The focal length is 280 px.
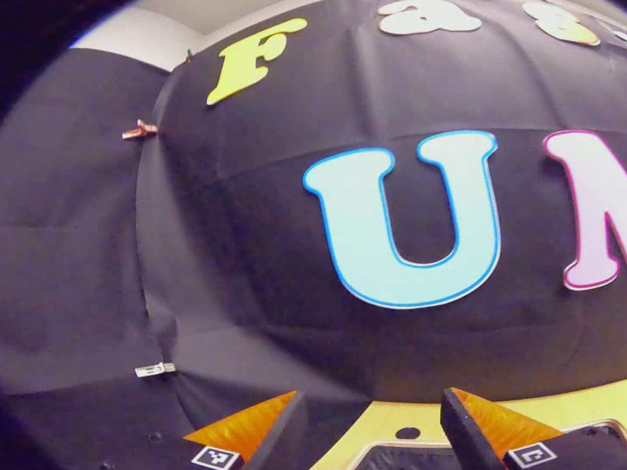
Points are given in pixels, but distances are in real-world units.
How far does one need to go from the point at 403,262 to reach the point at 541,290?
0.241 metres

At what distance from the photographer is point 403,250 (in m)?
0.429

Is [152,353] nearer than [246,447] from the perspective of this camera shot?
No

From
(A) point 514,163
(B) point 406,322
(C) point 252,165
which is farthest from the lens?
(C) point 252,165

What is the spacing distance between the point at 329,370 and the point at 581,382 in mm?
579

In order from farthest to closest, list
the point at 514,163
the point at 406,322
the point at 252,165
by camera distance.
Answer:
the point at 252,165, the point at 406,322, the point at 514,163

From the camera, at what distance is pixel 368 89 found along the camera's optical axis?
17.89 inches

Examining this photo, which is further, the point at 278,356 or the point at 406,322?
the point at 278,356

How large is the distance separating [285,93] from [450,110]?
1.150ft

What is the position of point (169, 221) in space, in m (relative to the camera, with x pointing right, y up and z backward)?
(-0.378, 0.050, -0.648)

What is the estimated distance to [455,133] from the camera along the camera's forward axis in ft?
1.220

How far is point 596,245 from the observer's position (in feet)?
0.836

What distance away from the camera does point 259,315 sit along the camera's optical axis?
0.596m

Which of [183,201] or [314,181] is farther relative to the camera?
[183,201]

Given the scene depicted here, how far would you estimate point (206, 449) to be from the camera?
0.204ft

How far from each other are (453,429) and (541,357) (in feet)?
1.449

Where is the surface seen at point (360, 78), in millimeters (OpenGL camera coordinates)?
(72, 357, -460)

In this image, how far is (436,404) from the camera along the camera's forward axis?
47.0cm

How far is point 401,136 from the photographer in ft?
1.395

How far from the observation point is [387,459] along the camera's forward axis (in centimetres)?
29.0

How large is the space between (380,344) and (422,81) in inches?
22.86

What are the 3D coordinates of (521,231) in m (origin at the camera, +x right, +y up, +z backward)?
(0.312, 0.016, -0.332)

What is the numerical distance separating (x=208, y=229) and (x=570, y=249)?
725mm
